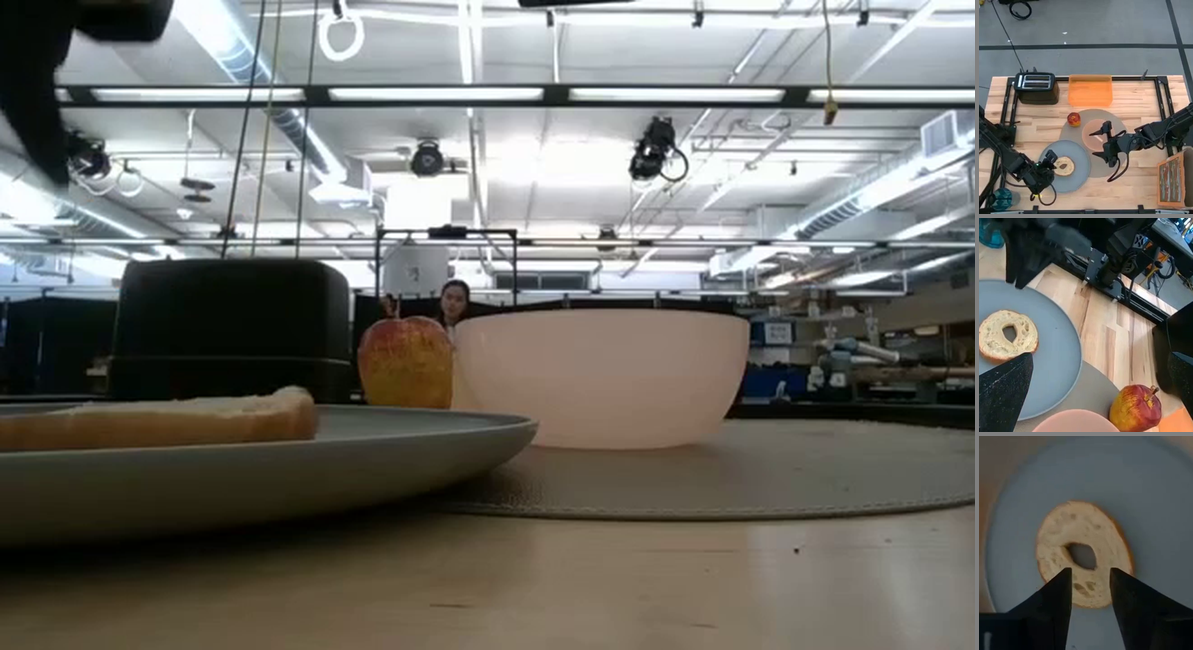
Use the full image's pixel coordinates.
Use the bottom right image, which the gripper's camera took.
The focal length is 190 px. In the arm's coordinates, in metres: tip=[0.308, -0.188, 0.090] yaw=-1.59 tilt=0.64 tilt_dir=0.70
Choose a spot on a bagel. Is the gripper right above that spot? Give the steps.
Bagel: at (1082, 552)
Spot straight below the gripper: (1127, 573)
Offset right in the image ≈ -0.042 m
Offset up in the image ≈ 0.022 m
Image right, in the arm's axes = (cos(yaw), sin(yaw)) = (cos(-1.59), sin(-1.59)) = (-0.019, -1.000)
Image up, in the arm's axes = (-sin(yaw), cos(yaw)) = (1.000, -0.019)
Move = offset right × image right + offset up × image up = -0.042 × (-0.019, -1.000) + 0.022 × (1.000, -0.019) = (0.023, 0.042) m
New position = tip + move = (0.308, -0.188) + (0.023, 0.042) = (0.331, -0.146) m
Length of the move = √(0.023² + 0.042²) = 0.048 m
Lined up (within 0.02 m)? 0.048 ≥ 0.02, so no
